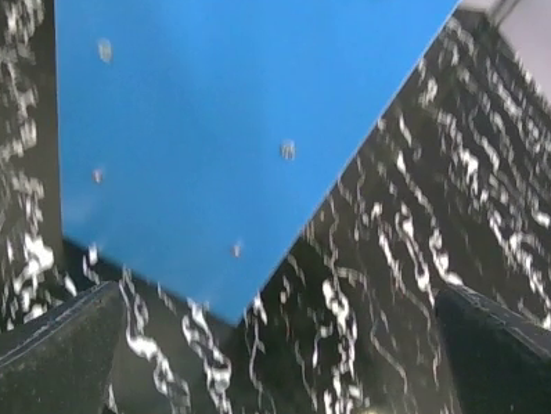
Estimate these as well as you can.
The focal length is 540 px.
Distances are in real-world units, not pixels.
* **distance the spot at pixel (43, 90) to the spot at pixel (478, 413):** 0.638m
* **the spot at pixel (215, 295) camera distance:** 0.529m
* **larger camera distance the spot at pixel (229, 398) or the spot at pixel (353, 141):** the spot at pixel (229, 398)
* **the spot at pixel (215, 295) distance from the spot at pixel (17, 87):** 0.344m
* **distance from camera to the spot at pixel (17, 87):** 0.635m
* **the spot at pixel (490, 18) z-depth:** 1.062m
